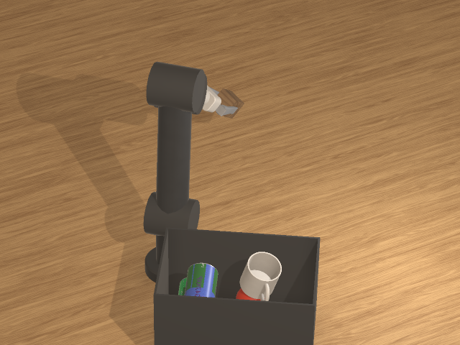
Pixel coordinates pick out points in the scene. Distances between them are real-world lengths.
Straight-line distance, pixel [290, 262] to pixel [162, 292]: 0.3 m.
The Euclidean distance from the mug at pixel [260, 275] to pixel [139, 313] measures 0.3 m.
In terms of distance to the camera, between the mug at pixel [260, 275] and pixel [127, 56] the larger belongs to pixel [127, 56].
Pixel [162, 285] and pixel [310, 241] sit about 0.4 m from each other.
